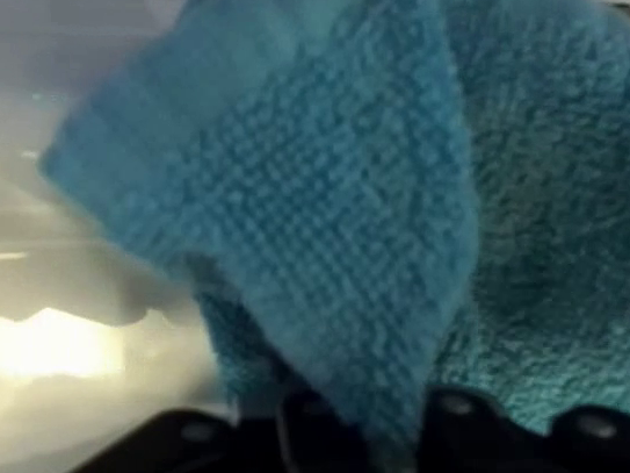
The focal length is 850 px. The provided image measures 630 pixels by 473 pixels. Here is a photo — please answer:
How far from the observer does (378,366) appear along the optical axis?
0.129 meters

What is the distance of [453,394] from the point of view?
0.442 feet

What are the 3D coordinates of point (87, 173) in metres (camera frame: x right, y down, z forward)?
(-0.036, -0.010, 0.132)

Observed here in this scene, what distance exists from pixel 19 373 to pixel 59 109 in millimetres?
51

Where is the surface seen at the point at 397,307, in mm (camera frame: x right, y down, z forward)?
(12, 11, 132)

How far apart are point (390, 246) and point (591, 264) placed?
47mm

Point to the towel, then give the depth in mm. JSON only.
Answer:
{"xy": [599, 195], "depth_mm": 161}

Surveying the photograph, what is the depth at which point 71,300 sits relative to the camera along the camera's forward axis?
0.496 feet

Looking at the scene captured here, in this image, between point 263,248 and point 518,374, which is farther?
point 518,374

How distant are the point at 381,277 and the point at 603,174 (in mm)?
52

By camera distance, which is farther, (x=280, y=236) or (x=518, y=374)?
(x=518, y=374)

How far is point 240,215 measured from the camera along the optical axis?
133 mm

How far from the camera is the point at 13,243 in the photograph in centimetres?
14.4

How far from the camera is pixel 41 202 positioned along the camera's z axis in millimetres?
142

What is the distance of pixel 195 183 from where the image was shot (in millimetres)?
132

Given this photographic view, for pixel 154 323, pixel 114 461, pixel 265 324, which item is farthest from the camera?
pixel 154 323

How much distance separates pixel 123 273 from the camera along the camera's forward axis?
0.500ft

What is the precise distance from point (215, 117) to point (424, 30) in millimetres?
36
